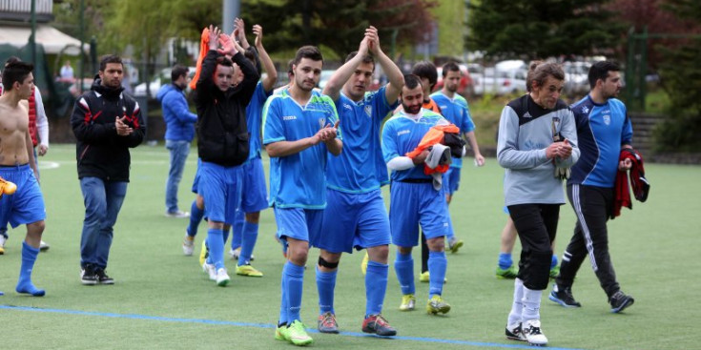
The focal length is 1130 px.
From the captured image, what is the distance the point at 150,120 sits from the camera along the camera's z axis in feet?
114

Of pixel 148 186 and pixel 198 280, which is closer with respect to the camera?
pixel 198 280

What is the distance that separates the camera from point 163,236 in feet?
45.0

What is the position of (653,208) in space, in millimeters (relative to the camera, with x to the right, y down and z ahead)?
(4744, 522, 17750)

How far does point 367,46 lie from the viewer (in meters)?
7.61

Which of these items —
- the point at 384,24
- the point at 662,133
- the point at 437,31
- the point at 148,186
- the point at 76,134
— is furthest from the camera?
the point at 437,31

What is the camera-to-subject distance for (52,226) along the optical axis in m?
14.4

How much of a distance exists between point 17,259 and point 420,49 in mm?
56538

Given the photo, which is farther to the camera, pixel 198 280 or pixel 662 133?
pixel 662 133

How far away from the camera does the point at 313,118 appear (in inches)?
303

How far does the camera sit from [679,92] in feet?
99.7

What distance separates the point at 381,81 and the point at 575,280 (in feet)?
90.8

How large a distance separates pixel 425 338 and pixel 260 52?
3.26 m

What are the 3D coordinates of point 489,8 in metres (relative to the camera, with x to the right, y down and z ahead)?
(4.59, -5.50, 37.38)

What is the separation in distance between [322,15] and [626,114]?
101 feet

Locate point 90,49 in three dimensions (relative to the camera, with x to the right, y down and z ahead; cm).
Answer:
(-809, -391, 3528)

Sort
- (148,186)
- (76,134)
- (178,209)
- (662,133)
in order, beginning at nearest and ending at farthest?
(76,134) → (178,209) → (148,186) → (662,133)

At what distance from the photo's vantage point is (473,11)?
125 feet

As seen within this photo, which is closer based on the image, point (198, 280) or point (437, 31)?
point (198, 280)

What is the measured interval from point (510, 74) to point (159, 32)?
1675cm

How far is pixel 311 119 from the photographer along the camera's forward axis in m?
7.68

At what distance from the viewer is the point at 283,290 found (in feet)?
25.0

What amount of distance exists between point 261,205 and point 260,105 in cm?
100
